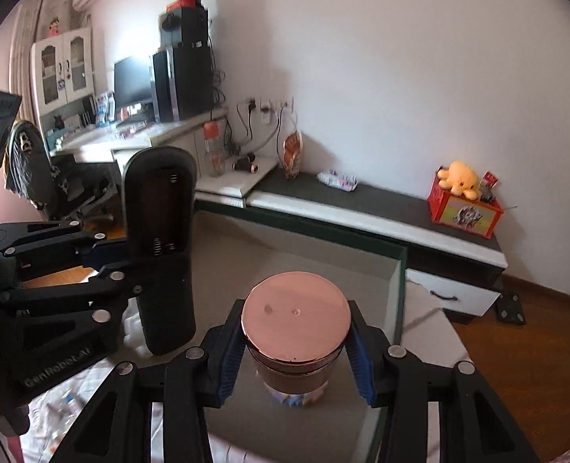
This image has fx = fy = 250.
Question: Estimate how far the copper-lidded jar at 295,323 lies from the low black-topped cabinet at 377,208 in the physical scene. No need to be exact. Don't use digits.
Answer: Ninety-nine centimetres.

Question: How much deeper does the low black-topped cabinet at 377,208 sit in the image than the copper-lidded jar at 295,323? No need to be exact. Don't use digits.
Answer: Ninety centimetres.

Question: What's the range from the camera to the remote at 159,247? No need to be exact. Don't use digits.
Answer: Twelve centimetres.

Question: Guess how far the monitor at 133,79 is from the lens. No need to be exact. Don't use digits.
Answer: One hundred eight centimetres.

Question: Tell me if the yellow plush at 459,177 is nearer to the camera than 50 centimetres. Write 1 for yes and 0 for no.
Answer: 0

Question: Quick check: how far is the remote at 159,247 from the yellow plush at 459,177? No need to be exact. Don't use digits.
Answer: One hundred four centimetres.

